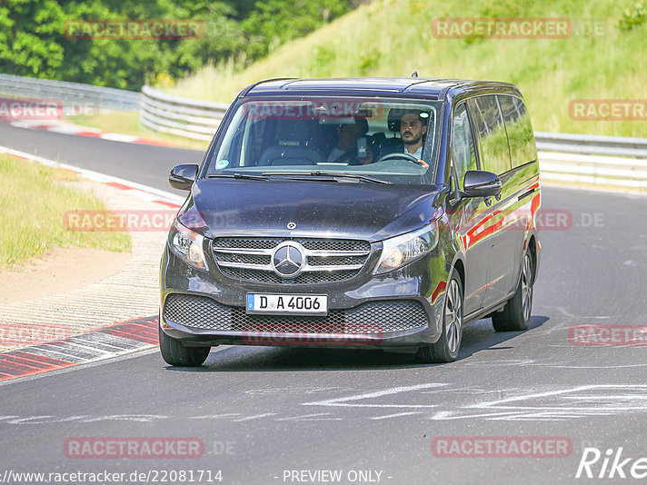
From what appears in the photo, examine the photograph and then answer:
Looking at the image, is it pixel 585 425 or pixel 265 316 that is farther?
pixel 265 316

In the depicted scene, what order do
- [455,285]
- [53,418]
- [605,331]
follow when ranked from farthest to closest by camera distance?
1. [605,331]
2. [455,285]
3. [53,418]

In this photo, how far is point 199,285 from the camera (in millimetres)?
17940

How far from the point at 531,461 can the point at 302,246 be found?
475cm

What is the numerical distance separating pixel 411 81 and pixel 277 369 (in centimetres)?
367

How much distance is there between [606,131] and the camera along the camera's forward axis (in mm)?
66351

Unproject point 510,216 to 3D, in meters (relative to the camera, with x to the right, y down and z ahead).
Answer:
(1.59, -0.22, 22.45)

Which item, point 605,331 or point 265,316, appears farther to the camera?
point 605,331

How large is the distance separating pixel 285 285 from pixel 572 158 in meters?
39.2

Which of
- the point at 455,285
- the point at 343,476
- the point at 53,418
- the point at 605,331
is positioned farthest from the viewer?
the point at 605,331

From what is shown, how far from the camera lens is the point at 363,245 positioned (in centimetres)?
1755

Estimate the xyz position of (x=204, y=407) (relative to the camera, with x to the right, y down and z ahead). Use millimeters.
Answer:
(-717, 990, 15862)

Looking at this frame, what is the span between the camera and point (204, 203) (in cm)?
1847

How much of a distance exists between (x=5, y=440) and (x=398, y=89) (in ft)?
23.1

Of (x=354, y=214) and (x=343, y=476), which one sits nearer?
(x=343, y=476)

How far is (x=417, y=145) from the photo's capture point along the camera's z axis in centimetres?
1962

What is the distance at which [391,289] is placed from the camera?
693 inches

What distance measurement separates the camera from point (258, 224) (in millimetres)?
17736

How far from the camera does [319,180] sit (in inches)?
744

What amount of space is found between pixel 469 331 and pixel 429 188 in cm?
526

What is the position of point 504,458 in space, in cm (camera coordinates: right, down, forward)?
(90, 107, 1315)

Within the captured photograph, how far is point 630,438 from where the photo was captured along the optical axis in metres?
14.0

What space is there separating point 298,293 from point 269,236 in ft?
1.41
